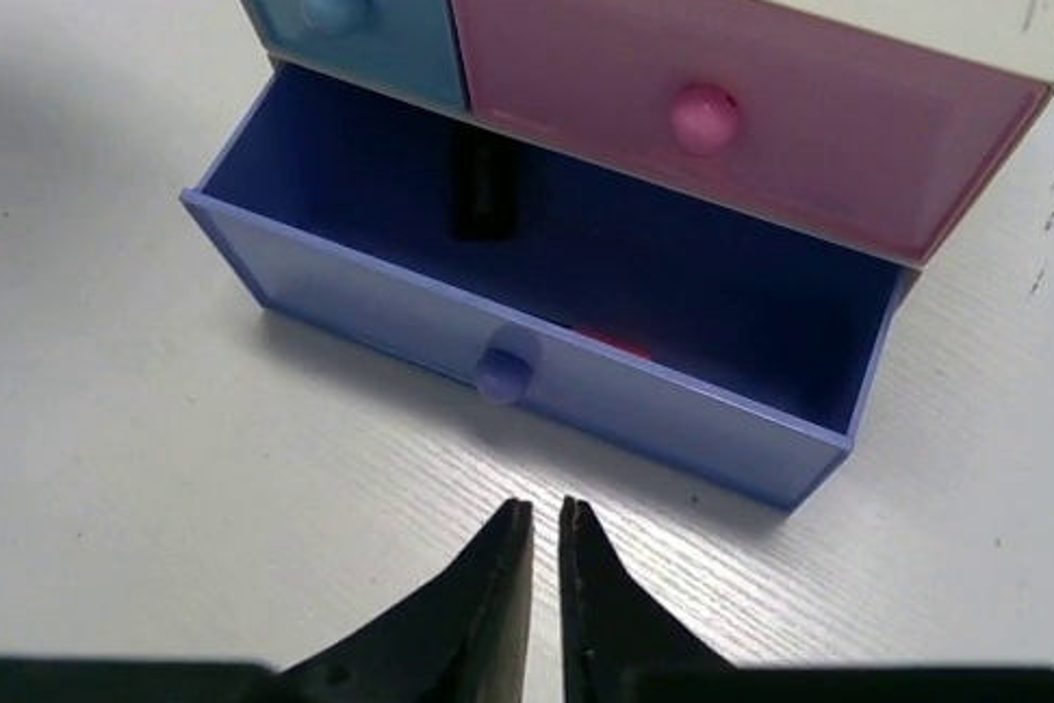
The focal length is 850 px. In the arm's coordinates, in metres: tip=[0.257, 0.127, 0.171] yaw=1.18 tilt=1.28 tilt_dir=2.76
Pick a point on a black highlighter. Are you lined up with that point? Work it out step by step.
Black highlighter: at (484, 185)
Going straight down, the gripper lands at: (563, 648)
Offset right in the image ~ -0.035 m
Offset up in the image ~ 0.176 m
Image right, in the arm's axes = (cos(yaw), sin(yaw)) = (cos(1.18), sin(1.18)) = (0.381, 0.925)
Image up, in the arm's axes = (-sin(yaw), cos(yaw)) = (-0.925, 0.381)
Move = offset right * image right + offset up * image up = -0.035 * (0.381, 0.925) + 0.176 * (-0.925, 0.381) = (-0.176, 0.035) m
Goal = tip + move = (0.257, 0.127) + (-0.176, 0.035) = (0.081, 0.162) m
Length of the move = sqrt((-0.176)**2 + 0.035**2) = 0.179 m
Lined up (within 0.02 m)? 0.179 >= 0.02, so no
